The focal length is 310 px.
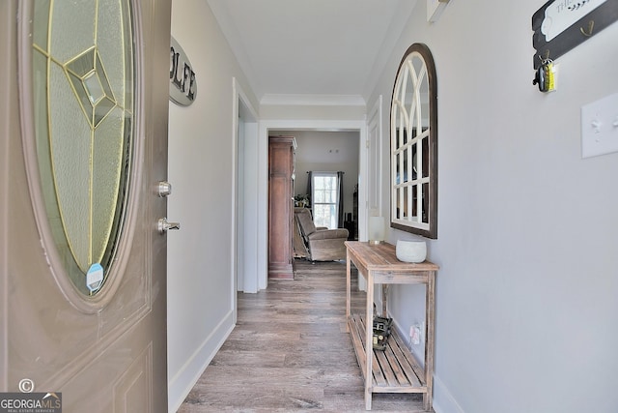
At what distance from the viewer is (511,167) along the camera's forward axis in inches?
40.5

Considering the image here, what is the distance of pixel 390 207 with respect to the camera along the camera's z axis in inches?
98.1

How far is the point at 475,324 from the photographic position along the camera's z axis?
4.05 feet

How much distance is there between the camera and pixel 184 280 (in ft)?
5.52

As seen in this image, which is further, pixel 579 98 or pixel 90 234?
pixel 579 98

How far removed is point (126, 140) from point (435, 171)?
1.43m

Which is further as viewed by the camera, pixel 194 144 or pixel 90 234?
pixel 194 144

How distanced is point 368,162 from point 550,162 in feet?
9.40

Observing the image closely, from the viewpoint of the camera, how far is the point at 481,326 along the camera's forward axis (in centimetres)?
120

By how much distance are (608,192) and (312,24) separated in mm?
2205

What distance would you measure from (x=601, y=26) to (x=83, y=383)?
127cm

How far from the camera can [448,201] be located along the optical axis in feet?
4.91

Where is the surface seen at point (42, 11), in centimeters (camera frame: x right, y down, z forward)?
(-39, -29, 45)

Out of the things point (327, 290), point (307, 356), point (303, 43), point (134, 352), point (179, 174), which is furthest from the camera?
point (327, 290)

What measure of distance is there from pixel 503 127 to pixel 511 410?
0.95 metres

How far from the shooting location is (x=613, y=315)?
0.69 m

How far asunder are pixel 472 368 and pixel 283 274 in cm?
325

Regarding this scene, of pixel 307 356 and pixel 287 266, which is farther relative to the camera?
pixel 287 266

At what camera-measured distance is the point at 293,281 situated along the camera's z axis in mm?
4223

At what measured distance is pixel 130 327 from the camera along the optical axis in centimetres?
68

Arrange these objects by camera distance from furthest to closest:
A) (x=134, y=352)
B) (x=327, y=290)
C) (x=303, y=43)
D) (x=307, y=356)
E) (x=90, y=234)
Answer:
(x=327, y=290) → (x=303, y=43) → (x=307, y=356) → (x=134, y=352) → (x=90, y=234)

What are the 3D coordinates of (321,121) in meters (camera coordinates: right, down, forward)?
(0.15, -1.05, 3.82)

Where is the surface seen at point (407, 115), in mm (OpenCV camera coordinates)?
(662, -613, 2082)
